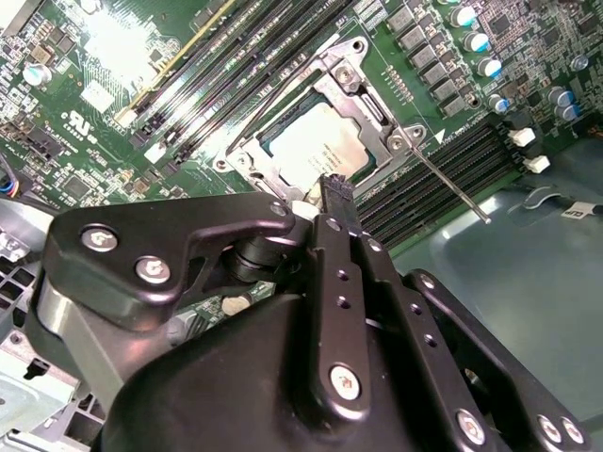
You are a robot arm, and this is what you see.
- Less than 90 mm between the lens and the spot at [589, 330]? Yes or no?
- no
- Does the spot at [554, 276] sit beyond the 400 mm mark from the camera? Yes or no?
- no
- How long would a straight line from the spot at [347, 371] to the spot at [393, 154] be? Tell me briefly.
- About 156 mm, straight-line.
- Where along the depth axis is the spot at [71, 433], counting from the camera? Tell me briefly.
- Estimated at 217 mm.
